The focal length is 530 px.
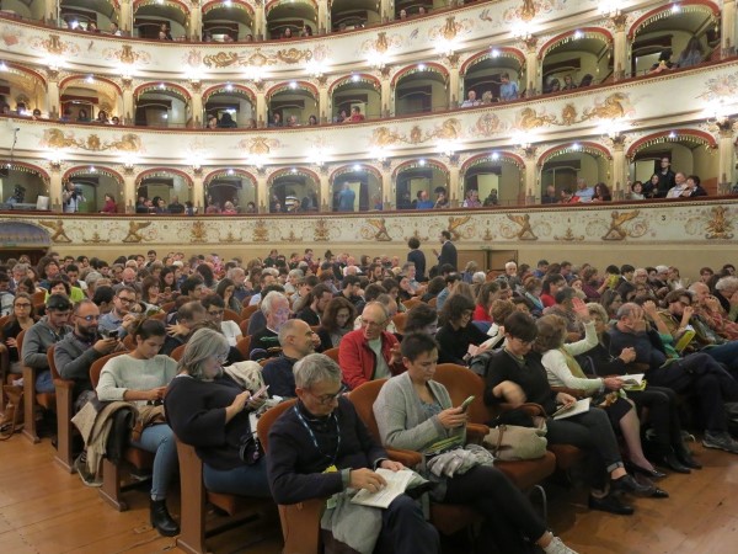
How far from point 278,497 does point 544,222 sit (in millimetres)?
13485

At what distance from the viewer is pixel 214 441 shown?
2.90m

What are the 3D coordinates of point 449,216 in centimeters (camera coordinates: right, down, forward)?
(245, -185, 1622)

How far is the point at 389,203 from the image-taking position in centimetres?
1834

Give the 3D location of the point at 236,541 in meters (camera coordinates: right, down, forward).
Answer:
(-0.81, 1.62, 3.28)

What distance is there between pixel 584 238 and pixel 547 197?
2.44 meters

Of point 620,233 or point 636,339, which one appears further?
point 620,233

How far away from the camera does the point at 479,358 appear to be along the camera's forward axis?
3.82 metres

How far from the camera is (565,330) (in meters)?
4.17

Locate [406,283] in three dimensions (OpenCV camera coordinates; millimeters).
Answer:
(574, 103, 8148)

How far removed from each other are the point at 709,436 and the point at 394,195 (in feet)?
47.6

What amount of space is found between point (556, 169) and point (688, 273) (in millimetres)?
7433

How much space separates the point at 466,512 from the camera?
2.75 metres

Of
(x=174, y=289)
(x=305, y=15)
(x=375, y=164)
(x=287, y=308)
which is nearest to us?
(x=287, y=308)

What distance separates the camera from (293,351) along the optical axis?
3424mm

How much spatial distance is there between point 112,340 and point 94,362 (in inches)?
8.0

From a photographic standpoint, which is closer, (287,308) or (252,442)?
(252,442)

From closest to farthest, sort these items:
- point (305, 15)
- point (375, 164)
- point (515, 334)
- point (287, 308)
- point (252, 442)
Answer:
point (252, 442) → point (515, 334) → point (287, 308) → point (375, 164) → point (305, 15)

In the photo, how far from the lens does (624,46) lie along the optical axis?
1449 centimetres

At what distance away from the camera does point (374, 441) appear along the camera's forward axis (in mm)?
2826

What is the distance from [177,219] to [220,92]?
665 centimetres

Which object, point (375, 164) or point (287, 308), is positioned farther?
point (375, 164)

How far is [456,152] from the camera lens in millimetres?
17000
